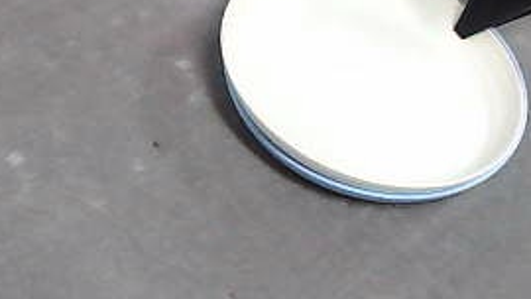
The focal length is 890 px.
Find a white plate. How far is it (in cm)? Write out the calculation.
Pixel: (347, 61)
Edges: (228, 4), (514, 148)
Size in the image = sqrt((514 - 228)**2 + (148 - 4)**2) = 320 px
Real size ~ 20.5 cm
Depth = focal length * real size / size in the image = 890 * 20.5 / 320 = 57.0 cm
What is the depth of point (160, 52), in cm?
58.5
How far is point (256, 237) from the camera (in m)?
0.51
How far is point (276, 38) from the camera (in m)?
0.59
